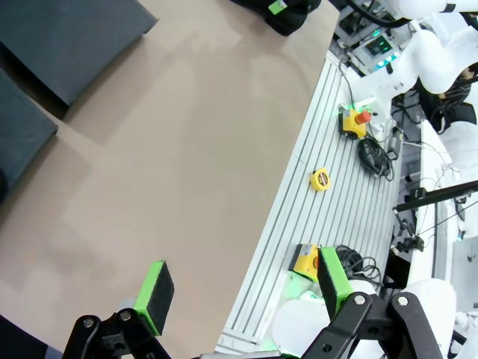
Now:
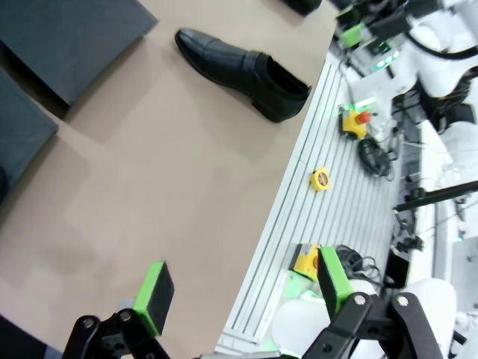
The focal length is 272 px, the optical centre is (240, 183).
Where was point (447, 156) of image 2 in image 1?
[447, 156]
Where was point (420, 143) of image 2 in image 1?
[419, 142]
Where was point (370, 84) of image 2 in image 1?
[370, 83]
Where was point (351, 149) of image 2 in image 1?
[351, 148]
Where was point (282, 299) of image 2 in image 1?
[282, 299]
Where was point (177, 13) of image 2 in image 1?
[176, 12]
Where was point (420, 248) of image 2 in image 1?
[421, 248]
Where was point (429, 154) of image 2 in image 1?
[428, 154]
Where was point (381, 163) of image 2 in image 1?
[381, 163]
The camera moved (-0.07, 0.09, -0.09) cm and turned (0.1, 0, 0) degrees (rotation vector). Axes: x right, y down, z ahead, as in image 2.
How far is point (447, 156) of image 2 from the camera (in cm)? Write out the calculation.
Match in image 1: (447, 156)
Lens distortion: too large to triangulate
Depth: about 111.1 cm
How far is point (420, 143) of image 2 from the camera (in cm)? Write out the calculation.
Match in image 1: (419, 142)
Lens distortion: too large to triangulate
Depth: about 107.0 cm
